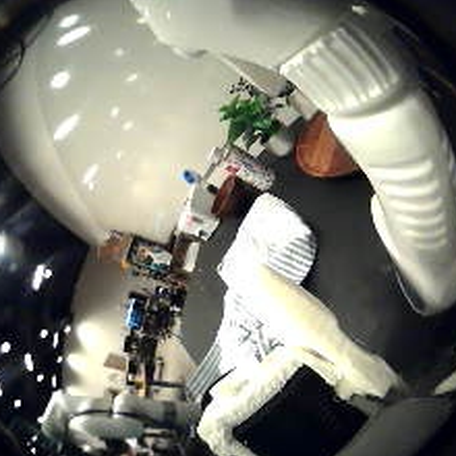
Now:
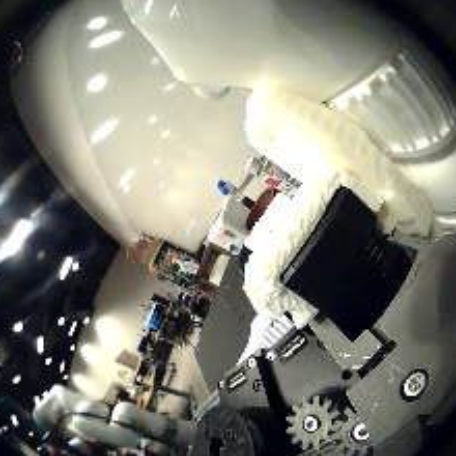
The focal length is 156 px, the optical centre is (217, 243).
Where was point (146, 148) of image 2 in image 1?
[110, 142]
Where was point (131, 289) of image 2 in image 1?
[107, 289]
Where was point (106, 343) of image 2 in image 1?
[91, 348]
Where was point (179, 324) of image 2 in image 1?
[159, 317]
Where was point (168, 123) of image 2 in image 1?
[131, 114]
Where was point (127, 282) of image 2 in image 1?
[101, 284]
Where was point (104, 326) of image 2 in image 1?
[86, 332]
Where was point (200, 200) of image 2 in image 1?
[166, 189]
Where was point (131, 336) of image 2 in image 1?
[115, 338]
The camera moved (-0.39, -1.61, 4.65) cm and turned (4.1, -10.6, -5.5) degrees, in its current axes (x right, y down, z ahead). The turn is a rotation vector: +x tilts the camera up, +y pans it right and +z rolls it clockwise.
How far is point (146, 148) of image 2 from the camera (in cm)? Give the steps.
In image 1: (110, 142)
Lens distortion: too large to triangulate
Depth by eye ~ 90.3 cm
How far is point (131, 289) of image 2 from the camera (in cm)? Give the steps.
In image 1: (107, 289)
Lens distortion: too large to triangulate
Depth by eye ~ 531.1 cm
